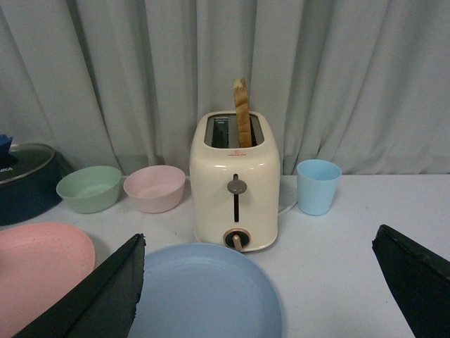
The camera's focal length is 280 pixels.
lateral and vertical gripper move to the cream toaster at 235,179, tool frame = Right 0.3 cm, down 11.4 cm
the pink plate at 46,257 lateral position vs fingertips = Left 28.6 cm
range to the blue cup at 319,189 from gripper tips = 40.2 cm
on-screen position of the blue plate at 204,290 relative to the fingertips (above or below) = Below
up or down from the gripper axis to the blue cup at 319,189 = Down
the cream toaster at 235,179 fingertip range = 25.0 cm
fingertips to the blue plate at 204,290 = Left 3.7 cm, down 25.4 cm, forward 16.9 cm
